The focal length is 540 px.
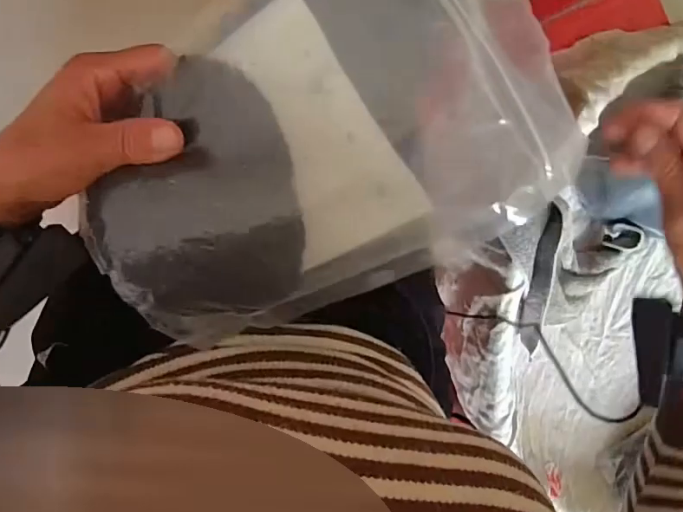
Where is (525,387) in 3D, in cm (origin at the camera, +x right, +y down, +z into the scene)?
(23.2, 16.4, 62.5)

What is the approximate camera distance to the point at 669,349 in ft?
0.956

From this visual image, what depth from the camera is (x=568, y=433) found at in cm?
67.3

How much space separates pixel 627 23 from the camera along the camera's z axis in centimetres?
55.3

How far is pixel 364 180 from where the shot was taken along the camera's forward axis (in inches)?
10.33

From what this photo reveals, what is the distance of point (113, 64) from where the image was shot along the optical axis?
0.255 m

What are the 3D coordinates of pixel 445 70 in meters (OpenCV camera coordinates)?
(0.047, -0.080, 0.220)

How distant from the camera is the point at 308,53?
24.6 cm

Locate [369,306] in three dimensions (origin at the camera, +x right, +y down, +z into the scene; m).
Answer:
(0.021, 0.038, 0.401)

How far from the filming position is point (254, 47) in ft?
0.846

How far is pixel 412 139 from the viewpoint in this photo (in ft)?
0.788

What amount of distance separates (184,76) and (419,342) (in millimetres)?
268

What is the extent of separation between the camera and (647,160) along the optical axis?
0.282 metres

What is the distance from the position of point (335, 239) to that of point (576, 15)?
0.489 metres
